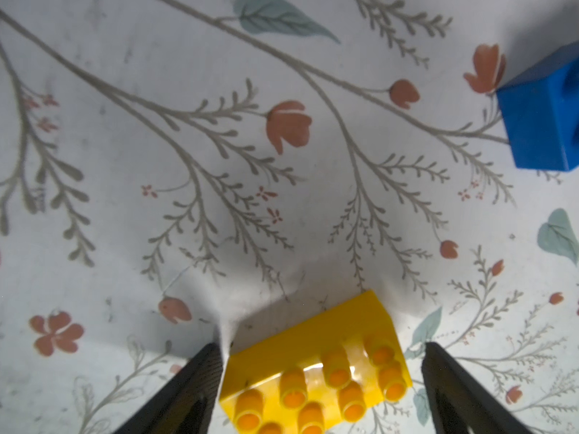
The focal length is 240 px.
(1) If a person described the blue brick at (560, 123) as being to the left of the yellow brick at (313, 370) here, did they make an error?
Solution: yes
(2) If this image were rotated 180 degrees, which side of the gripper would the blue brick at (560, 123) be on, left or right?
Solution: left
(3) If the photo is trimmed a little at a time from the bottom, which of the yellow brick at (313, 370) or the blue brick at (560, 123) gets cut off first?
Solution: the yellow brick
